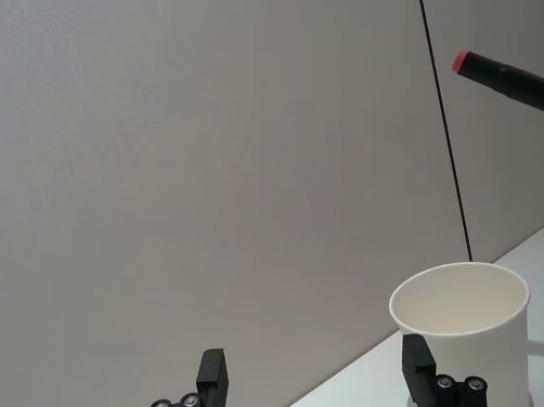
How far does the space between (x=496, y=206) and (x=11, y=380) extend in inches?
20.18

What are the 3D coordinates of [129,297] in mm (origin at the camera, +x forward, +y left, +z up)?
(321, 105, -70)

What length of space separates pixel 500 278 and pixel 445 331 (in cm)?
6.2

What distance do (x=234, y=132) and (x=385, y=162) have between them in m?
0.161

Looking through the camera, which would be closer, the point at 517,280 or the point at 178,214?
the point at 517,280

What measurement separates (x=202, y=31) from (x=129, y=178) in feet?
0.402

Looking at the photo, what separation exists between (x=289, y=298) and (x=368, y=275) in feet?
0.300

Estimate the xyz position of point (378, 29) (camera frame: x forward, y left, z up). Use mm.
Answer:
(402, -101, 165)

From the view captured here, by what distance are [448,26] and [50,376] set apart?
0.479 m

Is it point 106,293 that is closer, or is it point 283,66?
point 106,293

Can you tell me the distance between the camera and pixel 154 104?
317 millimetres

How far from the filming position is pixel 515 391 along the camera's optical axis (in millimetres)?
261

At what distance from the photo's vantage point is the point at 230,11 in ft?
1.102

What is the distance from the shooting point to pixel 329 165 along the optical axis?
0.391 metres

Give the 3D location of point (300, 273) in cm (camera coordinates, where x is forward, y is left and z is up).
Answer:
(38.8, -2.6, -6.4)

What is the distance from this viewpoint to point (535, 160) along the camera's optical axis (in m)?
0.535

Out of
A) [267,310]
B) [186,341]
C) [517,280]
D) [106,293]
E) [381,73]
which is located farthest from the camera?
[381,73]

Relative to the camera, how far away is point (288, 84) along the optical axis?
0.365 m

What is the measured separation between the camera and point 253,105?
35.2cm

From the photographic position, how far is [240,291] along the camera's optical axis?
1.187 ft

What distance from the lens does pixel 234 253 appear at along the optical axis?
0.357 meters

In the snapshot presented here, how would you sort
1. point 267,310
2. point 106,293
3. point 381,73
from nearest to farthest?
point 106,293 < point 267,310 < point 381,73
